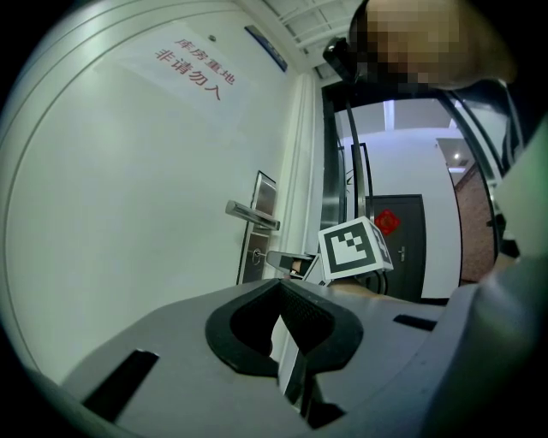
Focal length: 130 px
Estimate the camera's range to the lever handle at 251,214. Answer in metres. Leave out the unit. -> 0.212
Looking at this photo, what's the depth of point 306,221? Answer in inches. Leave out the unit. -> 15.8
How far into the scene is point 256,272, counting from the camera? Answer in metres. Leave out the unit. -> 0.297
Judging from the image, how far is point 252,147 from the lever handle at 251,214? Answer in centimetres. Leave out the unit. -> 19.0
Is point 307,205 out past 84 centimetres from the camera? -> no
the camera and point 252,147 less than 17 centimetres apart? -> no
